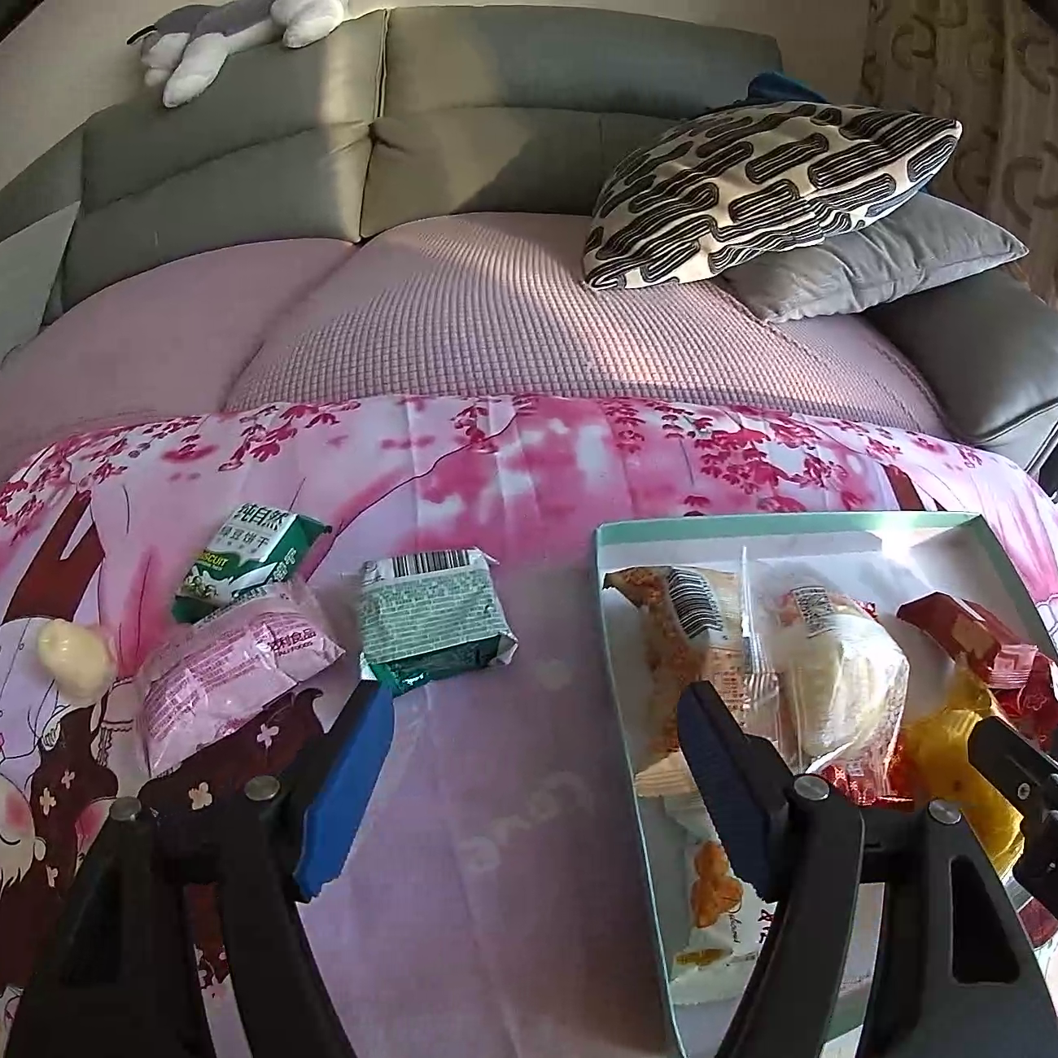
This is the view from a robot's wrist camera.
In a copy of this image mirrored left-to-right, is the grey-green pack at (435, 623) to the left or right of the green biscuit pack at (248, 561)?
A) right B) left
-> B
Which side edge of the image is the pink pack at (233, 667) not nearer to than the grey-green pack at (435, 623), left or right?
A) right B) left
-> A
To crop this photo so the pink pack at (233, 667) stays in but the orange pack at (684, 642) is cut off, which side should I trim from, right or left?
A) left B) right
-> B
Taking error as where the robot ended minus where it should be, in image x increasing rightward: if it should be at the green biscuit pack at (248, 561) but ended at the bun pack at (836, 650), is the error positive or negative?
A) negative B) positive
-> B
